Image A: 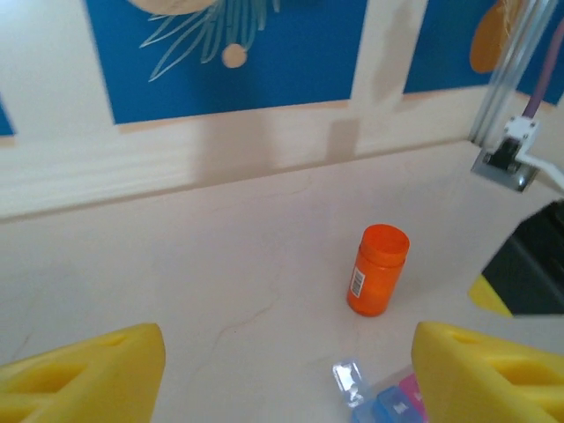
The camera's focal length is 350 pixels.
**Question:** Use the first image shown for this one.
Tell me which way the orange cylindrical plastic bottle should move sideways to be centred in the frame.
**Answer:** left

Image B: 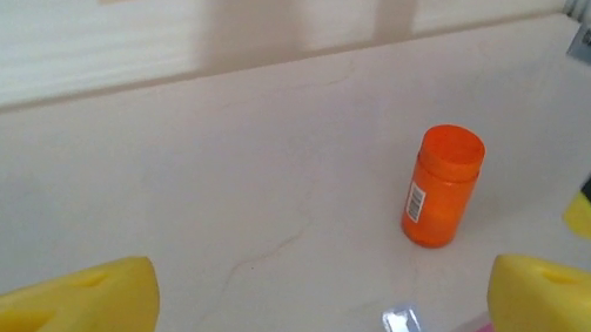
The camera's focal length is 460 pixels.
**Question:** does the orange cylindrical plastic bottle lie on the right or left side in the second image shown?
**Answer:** right

